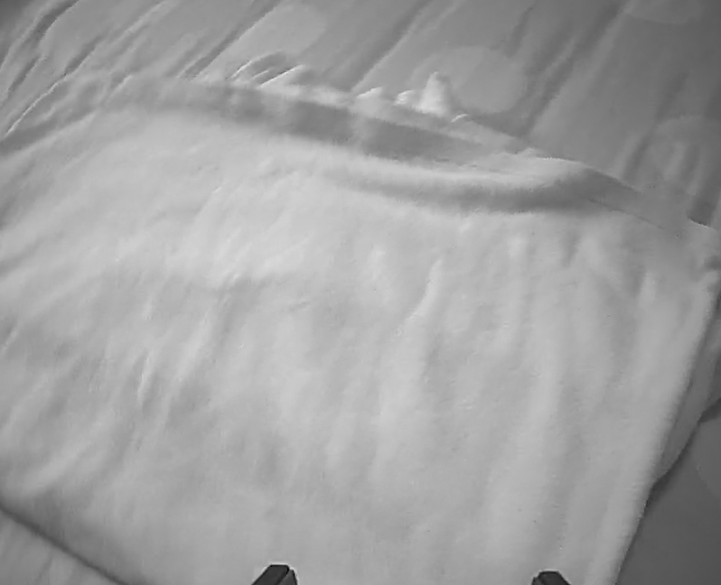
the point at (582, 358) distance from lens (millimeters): 287
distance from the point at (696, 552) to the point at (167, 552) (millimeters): 218
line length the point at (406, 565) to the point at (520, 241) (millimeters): 166
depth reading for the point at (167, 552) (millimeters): 262
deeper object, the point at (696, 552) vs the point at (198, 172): point at (198, 172)
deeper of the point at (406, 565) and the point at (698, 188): point at (698, 188)
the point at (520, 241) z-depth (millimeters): 328
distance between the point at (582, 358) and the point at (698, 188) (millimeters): 135
